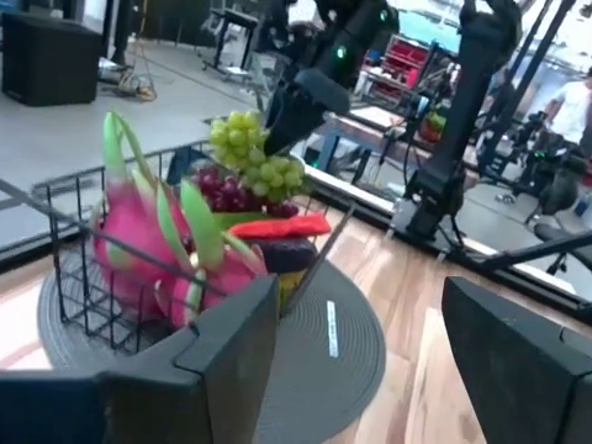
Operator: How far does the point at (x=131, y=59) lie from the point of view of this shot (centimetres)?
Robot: 471.9
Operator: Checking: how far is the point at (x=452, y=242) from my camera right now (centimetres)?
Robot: 74.9
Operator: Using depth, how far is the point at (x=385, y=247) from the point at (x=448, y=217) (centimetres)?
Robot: 16.2
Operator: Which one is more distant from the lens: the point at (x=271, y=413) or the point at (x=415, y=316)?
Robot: point at (x=415, y=316)
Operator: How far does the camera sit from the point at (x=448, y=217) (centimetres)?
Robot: 77.1
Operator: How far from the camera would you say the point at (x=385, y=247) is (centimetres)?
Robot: 71.1
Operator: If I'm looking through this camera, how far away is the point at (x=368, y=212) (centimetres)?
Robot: 79.1
